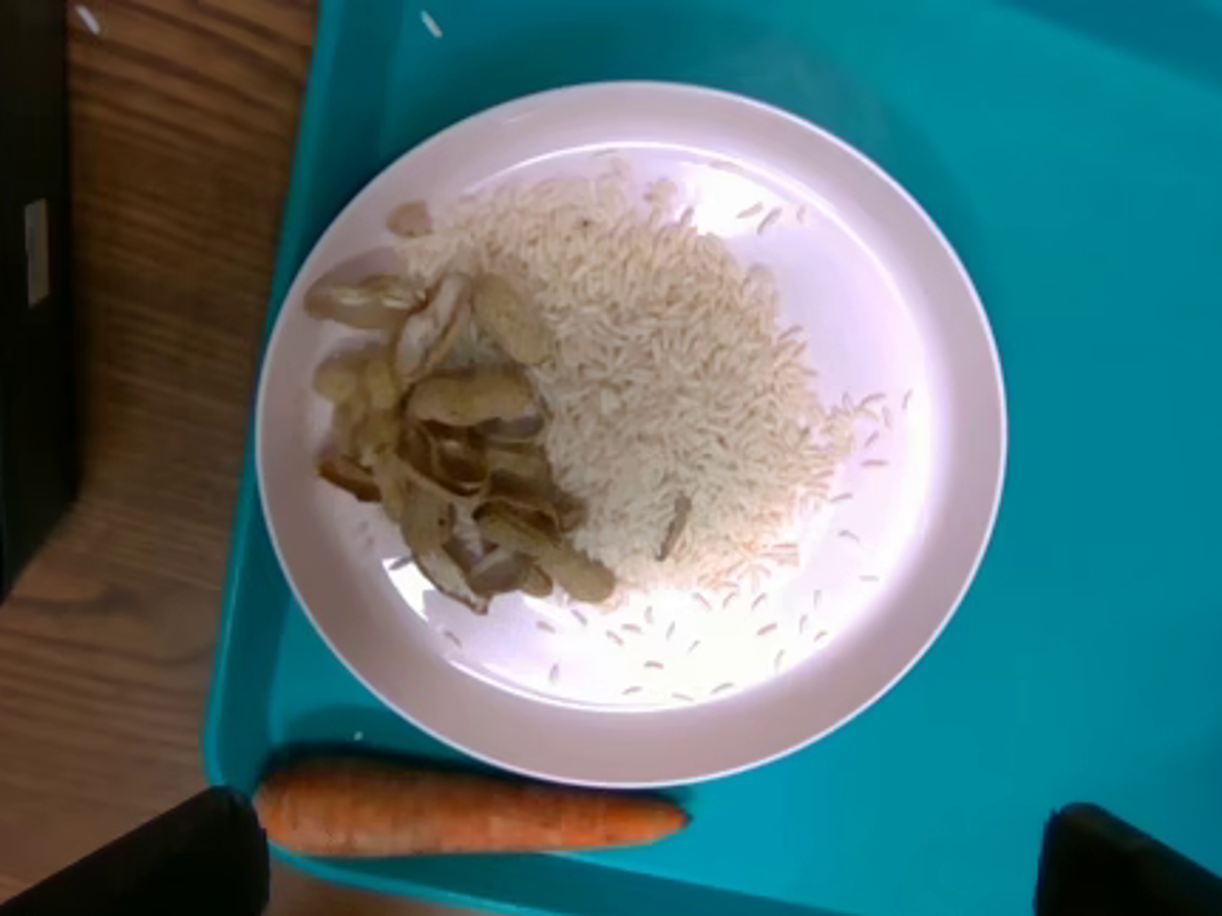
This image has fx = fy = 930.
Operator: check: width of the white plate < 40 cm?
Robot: Yes
